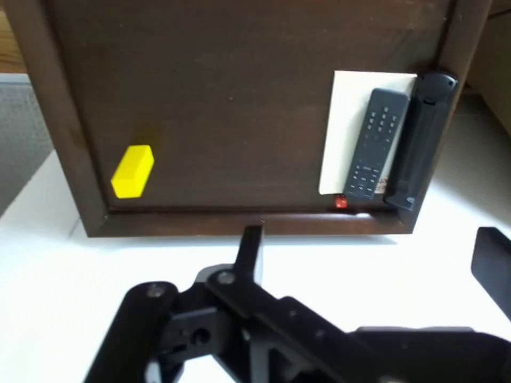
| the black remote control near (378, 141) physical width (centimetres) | 4.6 |
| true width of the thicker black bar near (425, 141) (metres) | 0.052 |
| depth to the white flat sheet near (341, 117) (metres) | 0.518 |
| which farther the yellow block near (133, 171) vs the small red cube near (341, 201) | small red cube |
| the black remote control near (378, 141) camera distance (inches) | 20.1 |
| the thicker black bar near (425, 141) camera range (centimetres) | 50.7 |
